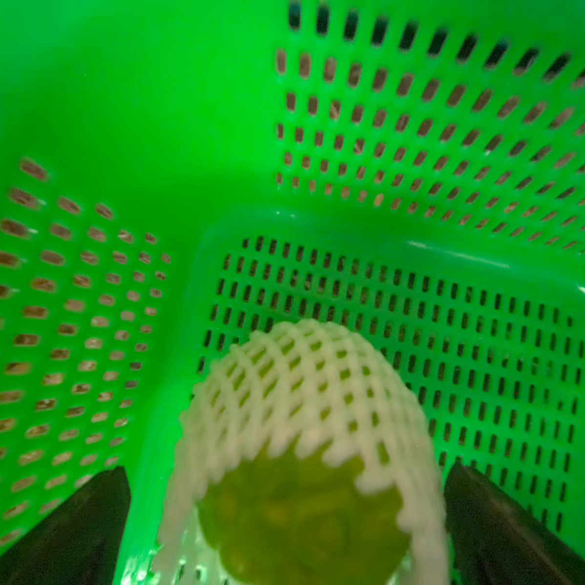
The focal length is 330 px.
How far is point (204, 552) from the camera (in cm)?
7.6
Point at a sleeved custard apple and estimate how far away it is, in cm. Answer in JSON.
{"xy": [302, 512], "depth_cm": 6.8}
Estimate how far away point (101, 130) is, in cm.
8.9
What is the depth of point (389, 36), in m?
0.080
